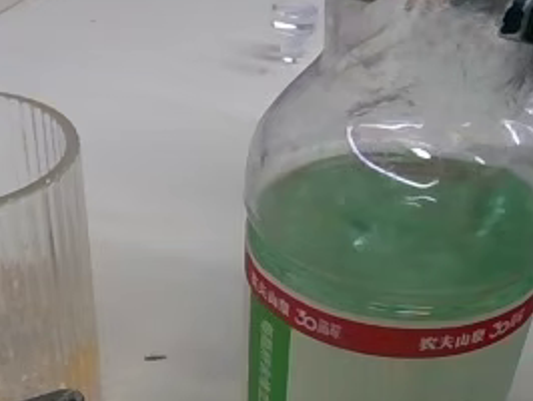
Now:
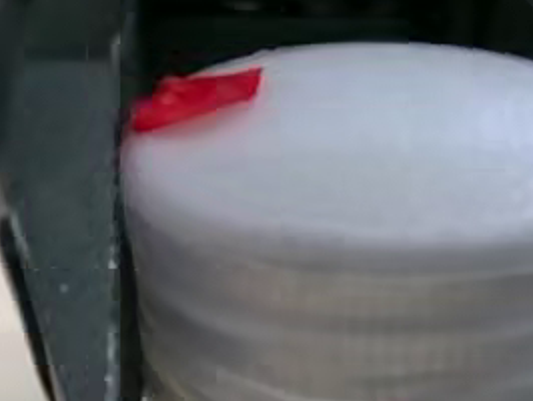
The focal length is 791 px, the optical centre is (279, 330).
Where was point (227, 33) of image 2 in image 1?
out of view
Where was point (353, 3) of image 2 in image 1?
out of view
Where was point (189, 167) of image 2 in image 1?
out of view
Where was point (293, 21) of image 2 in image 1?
out of view
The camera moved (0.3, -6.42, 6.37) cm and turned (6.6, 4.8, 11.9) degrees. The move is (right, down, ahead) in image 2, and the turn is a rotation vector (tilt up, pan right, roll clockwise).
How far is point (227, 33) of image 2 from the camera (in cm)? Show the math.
In image 1: out of view, so can't triangulate
Estimated depth: about 9.6 cm
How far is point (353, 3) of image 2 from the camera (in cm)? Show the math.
In image 1: out of view, so can't triangulate
Estimated depth: about 9.6 cm
